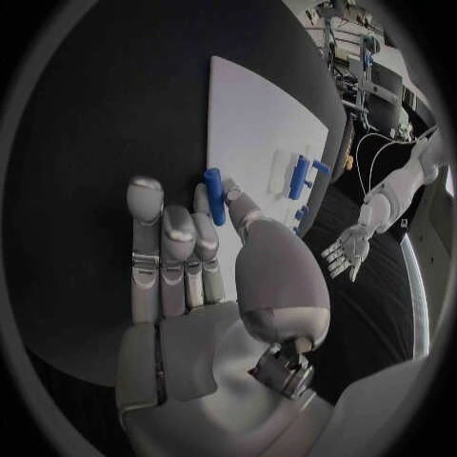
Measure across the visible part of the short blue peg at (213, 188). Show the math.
Actual span ≈ 5.3 cm
Opposite edges: (209, 169), (222, 224)
Apparent span = √((222 - 209)² + (224 - 169)²) = 57 px
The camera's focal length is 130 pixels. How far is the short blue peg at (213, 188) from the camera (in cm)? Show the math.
Depth = focal length × actual span / apparent span = 130 × 5.3 / 57 = 12.1 cm
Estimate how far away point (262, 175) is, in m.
0.169
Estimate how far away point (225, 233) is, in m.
0.177
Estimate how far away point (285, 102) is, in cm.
12.8
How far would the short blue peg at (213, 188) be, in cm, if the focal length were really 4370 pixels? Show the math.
Depth = focal length × actual span / apparent span = 4370 × 5.3 / 57 = 406.3 cm
